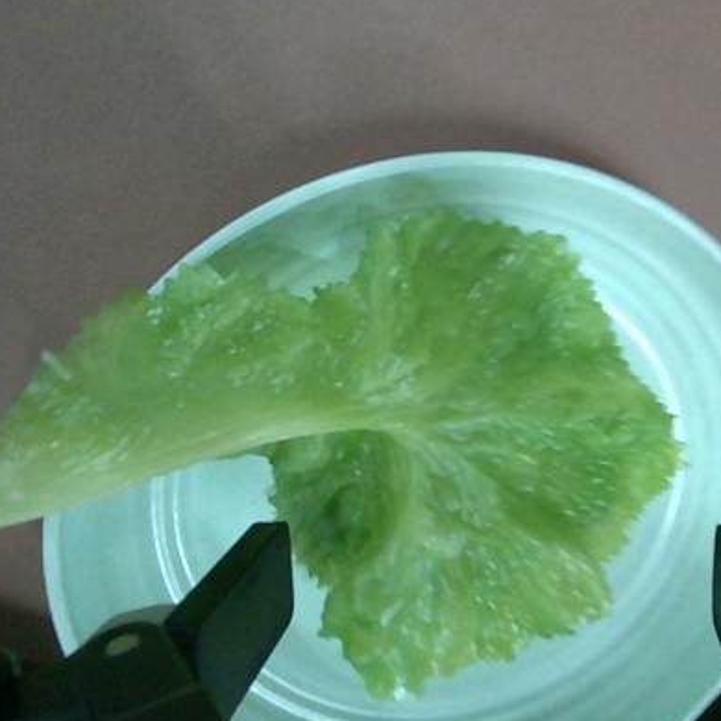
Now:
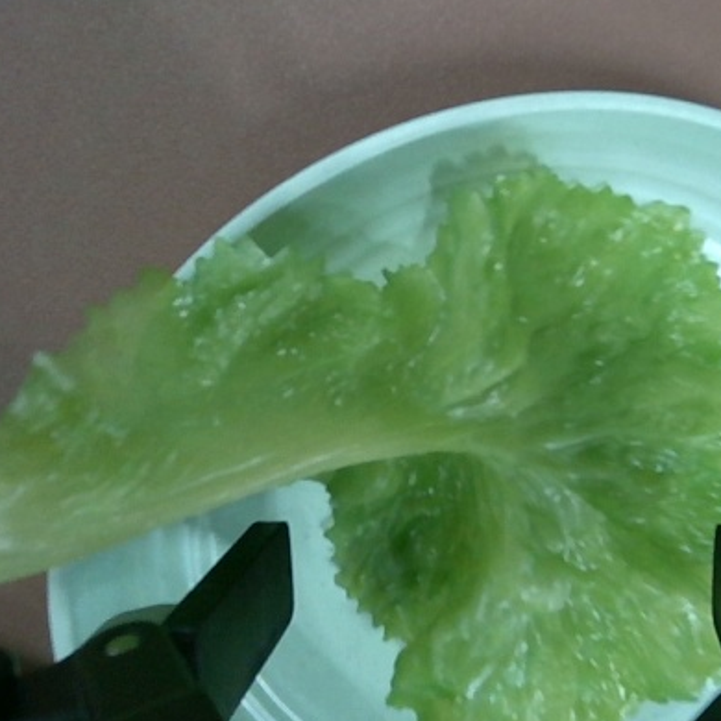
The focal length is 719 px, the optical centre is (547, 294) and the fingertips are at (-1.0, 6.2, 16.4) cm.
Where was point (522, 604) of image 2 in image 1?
[425, 551]
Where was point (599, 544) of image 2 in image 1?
[492, 505]
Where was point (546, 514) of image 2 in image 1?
[446, 480]
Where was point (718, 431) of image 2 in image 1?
[586, 415]
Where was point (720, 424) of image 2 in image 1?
[588, 409]
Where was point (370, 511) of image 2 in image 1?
[306, 480]
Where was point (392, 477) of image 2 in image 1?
[322, 451]
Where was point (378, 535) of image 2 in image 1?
[312, 500]
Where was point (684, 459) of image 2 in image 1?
[561, 438]
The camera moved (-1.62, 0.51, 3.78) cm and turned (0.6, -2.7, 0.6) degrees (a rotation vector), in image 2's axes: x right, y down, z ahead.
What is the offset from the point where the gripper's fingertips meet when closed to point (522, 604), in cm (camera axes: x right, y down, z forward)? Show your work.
Match in image 1: (425, 551)
Lens distortion: small
Corrected for the turn = (425, 551) rotated by (-0.6, 2.7, -0.6) degrees = (462, 559)
Disparity in x = 462 - 522 = -60 px
Pixels from centre = 462 - 547 = -85 px
Depth = (focal length * move right - pixels from centre * move ahead) / disparity = (719 * (-1.62) - (-85) * 3.78) / (-60) = (-1164.78 - (-321.3)) / (-60) = -843.48 / (-60) = 14.1 cm
Right of the camera = (x - centre x) * depth / focal length = (522 - 547) * 14.1 / 719 = -0.5 cm
Down from the camera = (y - centre y) * depth / focal length = (604 - 294) * 14.1 / 719 = 6.1 cm
From the fingertips = (right, down, depth) - fingertips = (-0.5, 6.1, 14.1) - (-1.0, 6.2, 16.4) = (0.5, -0.1, -2.3) cm
Would closing now pinch that exact spot? yes
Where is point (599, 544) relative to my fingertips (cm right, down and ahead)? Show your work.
Match in image 1: (492, 505)
Lens distortion: small
Corrected for the turn = (492, 505) rotated by (-0.6, 2.7, -0.6) degrees = (528, 513)
Disparity in x = 528 - 599 = -71 px
Pixels from centre = 528 - 547 = -19 px
Depth = (focal length * move right - pixels from centre * move ahead) / disparity = (719 * (-1.62) - (-19) * 3.78) / (-71) = (-1164.78 - (-71.82)) / (-71) = -1092.96 / (-71) = 15.4 cm
Right of the camera = (x - centre x) * depth / focal length = (599 - 547) * 15.4 / 719 = 1.1 cm
Down from the camera = (y - centre y) * depth / focal length = (544 - 294) * 15.4 / 719 = 5.4 cm
From the fingertips = (right, down, depth) - fingertips = (1.1, 5.4, 15.4) - (-1.0, 6.2, 16.4) = (2.1, -0.8, -1.0) cm
Would closing now pinch that exact spot? maybe
